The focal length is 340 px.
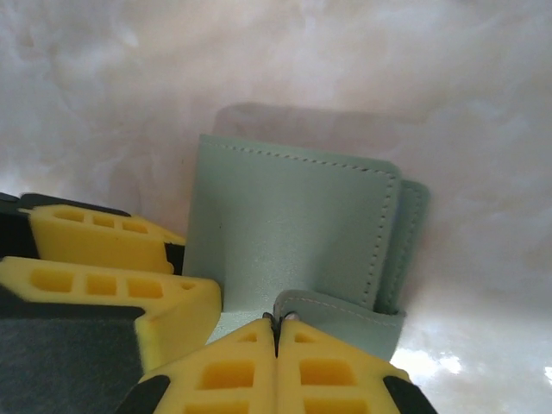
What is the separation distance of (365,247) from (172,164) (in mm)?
89

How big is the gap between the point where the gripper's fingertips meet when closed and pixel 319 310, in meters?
0.016

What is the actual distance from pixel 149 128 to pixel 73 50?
0.196 ft

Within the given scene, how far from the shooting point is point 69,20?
16.0cm

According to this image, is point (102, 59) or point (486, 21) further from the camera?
point (102, 59)

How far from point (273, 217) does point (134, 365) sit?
0.187 feet

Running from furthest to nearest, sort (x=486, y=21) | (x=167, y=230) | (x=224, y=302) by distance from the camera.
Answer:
(x=167, y=230)
(x=224, y=302)
(x=486, y=21)

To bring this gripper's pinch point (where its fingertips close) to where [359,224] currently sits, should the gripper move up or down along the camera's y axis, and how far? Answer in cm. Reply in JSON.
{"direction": "up", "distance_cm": 3.1}

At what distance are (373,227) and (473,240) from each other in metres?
0.033

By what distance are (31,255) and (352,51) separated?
0.128 m

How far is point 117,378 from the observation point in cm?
8.5

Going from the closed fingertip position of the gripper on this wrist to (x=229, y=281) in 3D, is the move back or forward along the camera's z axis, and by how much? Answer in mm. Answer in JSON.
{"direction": "forward", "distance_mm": 26}

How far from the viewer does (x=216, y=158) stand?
11.8cm

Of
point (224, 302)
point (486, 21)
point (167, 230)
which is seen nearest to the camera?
point (486, 21)

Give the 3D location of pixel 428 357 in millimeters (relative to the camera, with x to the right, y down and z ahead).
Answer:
(51, 50, 114)

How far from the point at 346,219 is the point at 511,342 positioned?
64mm

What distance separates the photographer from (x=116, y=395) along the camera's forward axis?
0.283 feet

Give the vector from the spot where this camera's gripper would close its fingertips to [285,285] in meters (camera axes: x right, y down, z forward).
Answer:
(0.003, -0.011, 0.018)

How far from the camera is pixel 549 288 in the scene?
98mm

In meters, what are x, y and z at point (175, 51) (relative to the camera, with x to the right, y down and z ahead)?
(-0.041, -0.065, 0.138)

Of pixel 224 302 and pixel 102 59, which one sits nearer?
pixel 224 302

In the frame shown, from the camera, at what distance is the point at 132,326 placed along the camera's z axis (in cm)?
8.3

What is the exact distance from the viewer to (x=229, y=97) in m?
0.131

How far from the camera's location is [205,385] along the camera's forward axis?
68 millimetres

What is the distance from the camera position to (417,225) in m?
0.107

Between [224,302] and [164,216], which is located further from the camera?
[164,216]

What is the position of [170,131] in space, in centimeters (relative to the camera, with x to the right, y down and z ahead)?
(-4.5, -3.4, 14.4)
